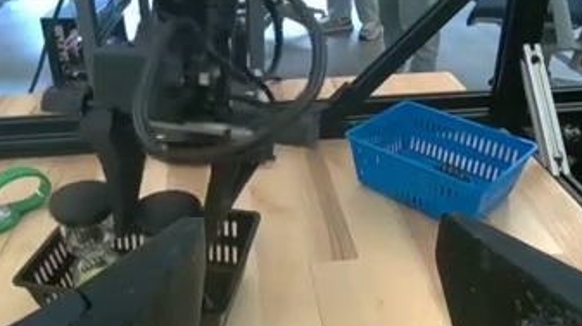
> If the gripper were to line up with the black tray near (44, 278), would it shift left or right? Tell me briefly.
Relative to my fingers, the black tray near (44, 278) is on my left.
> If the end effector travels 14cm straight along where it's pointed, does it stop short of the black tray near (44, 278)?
Yes
